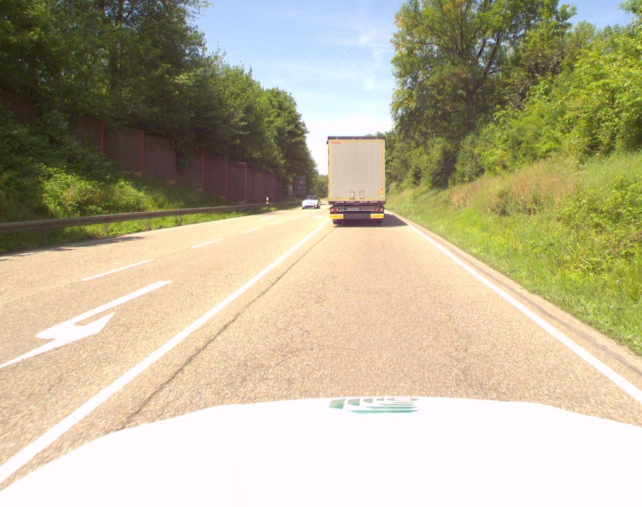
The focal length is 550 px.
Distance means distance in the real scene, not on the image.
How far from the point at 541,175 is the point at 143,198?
21389mm

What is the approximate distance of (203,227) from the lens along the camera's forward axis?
86.5ft

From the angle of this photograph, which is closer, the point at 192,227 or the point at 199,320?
the point at 199,320

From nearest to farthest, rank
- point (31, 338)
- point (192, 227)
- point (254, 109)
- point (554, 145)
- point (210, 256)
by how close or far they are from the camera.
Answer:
point (31, 338)
point (210, 256)
point (554, 145)
point (192, 227)
point (254, 109)

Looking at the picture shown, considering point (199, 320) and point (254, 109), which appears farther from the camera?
point (254, 109)

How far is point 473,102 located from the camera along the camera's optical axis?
40294 mm

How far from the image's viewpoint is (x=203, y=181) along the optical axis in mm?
45152

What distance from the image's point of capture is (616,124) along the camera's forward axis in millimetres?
14997

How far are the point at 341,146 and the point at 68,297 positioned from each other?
53.3 feet

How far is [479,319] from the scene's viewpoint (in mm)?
6521

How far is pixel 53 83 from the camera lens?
94.8 feet

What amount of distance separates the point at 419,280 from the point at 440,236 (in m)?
9.42

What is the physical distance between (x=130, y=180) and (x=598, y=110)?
26240 mm

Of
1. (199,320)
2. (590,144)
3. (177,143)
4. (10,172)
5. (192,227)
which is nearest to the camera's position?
(199,320)

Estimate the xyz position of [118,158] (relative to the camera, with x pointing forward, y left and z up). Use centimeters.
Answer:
(3344, 1184, 567)

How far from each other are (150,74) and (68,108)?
7257 millimetres

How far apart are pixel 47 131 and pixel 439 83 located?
87.4 ft

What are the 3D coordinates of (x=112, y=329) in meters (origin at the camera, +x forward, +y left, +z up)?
(6.64, 2.32, -0.81)

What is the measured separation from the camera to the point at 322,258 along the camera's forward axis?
13109 mm

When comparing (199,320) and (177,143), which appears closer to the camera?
(199,320)

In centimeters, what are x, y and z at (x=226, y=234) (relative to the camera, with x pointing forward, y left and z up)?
(2084, 338, 75)

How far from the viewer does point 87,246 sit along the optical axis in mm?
17591

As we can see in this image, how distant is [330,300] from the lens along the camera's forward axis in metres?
8.00
